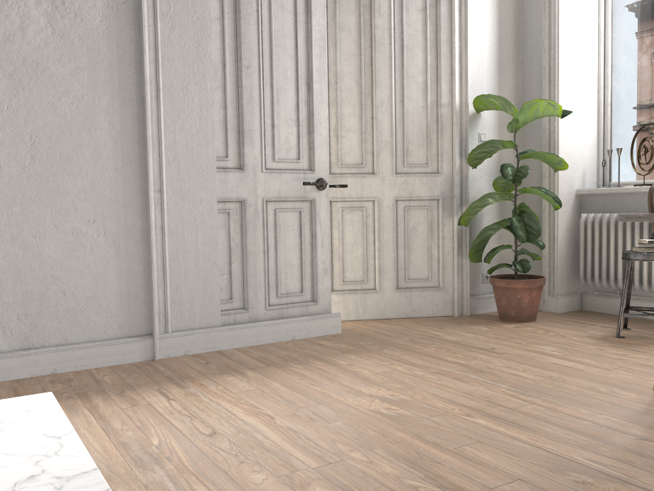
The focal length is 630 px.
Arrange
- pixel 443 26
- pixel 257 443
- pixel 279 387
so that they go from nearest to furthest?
pixel 257 443, pixel 279 387, pixel 443 26

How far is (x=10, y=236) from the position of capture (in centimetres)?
316

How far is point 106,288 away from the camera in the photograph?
134 inches

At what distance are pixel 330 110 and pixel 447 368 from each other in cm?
218

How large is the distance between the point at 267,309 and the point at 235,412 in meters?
1.39

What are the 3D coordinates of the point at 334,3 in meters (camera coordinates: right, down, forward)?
(0.05, -1.73, 4.50)

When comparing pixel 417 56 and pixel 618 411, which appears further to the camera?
pixel 417 56

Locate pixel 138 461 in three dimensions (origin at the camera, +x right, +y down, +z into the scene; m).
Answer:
(-0.62, 0.71, 2.08)

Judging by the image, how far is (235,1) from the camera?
377 centimetres

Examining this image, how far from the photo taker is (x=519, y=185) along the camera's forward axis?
184 inches

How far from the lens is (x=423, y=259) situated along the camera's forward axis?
15.4 ft

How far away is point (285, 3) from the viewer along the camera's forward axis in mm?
3940

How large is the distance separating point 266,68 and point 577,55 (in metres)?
2.48

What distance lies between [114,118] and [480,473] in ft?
8.49

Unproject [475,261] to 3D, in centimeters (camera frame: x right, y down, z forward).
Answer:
(110, 12, 462)

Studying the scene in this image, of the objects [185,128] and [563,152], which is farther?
[563,152]

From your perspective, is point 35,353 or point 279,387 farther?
point 35,353

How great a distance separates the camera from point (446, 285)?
4.71 meters

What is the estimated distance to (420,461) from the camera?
202 cm

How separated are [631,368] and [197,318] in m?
2.35

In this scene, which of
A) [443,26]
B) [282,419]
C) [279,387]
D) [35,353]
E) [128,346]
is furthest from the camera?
[443,26]

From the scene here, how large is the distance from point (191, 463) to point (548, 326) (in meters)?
2.94

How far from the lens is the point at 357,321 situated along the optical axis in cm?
459
